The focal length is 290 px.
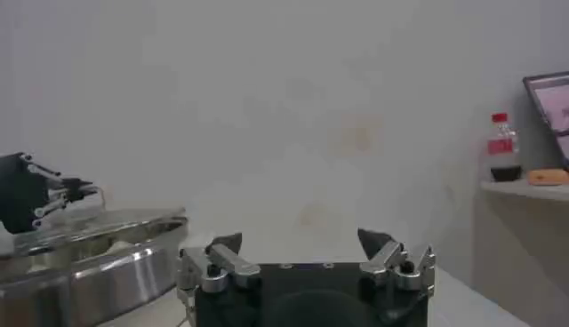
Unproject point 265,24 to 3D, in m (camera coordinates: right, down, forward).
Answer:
(-0.051, -0.345, 0.695)

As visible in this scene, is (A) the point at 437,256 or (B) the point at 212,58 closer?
(B) the point at 212,58

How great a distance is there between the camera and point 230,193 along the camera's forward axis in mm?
705

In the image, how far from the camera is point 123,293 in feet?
1.105

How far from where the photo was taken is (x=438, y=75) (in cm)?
75.1

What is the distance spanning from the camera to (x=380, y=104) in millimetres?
737

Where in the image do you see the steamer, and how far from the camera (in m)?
[98,261], 0.328 m

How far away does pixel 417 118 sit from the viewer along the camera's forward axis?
2.457 feet

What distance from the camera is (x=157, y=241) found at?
377 millimetres

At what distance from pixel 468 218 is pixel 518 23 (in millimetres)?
537

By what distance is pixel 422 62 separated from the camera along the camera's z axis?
74.5cm

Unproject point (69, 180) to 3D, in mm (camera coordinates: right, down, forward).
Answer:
(-290, 17, 383)

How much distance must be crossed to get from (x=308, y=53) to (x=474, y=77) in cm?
45.0

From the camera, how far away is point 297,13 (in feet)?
2.305

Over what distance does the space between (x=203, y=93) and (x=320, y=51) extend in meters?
0.303

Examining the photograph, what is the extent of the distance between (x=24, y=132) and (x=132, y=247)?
50.5 cm

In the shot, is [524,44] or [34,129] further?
[524,44]
